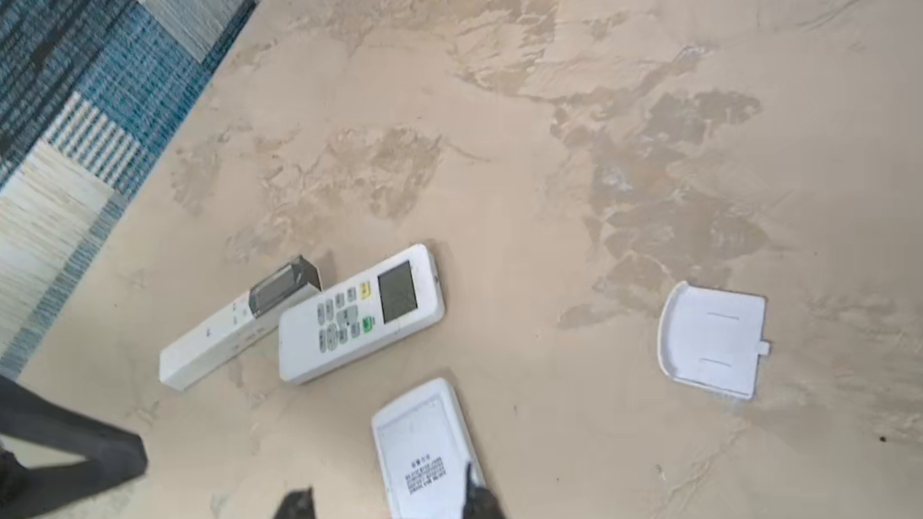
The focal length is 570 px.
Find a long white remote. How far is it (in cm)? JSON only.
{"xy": [386, 303], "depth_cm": 39.1}
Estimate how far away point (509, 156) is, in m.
0.420
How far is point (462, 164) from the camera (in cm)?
44.0
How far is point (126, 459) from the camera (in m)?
0.200
